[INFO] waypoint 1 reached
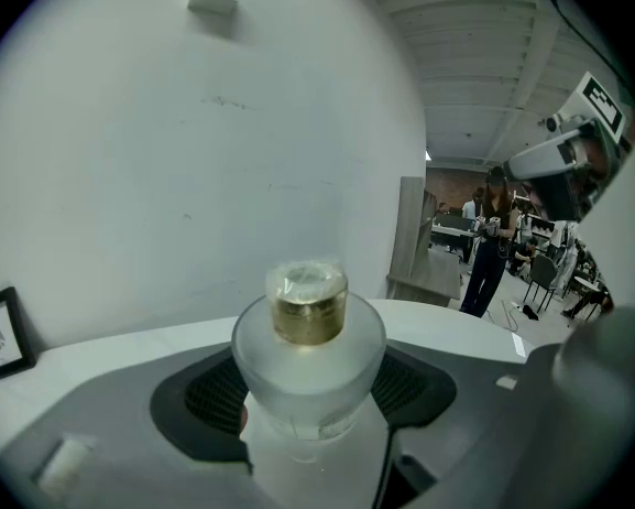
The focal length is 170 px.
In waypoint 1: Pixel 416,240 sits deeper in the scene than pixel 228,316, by 0.605m.
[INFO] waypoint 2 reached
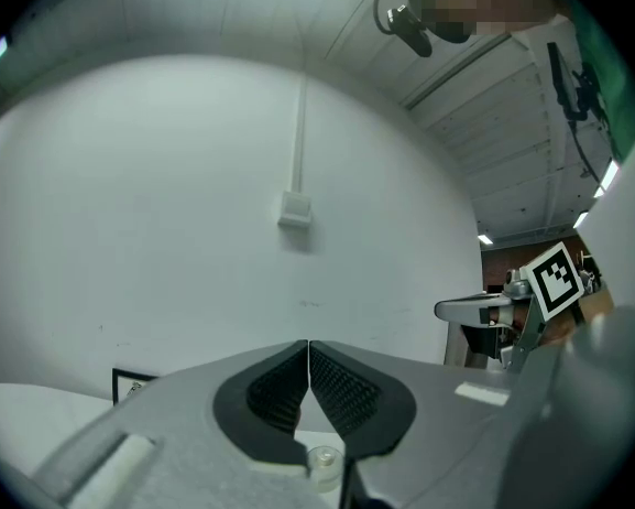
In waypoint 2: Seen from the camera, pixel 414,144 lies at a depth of 0.981m.
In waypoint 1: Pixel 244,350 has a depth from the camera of 0.069m.
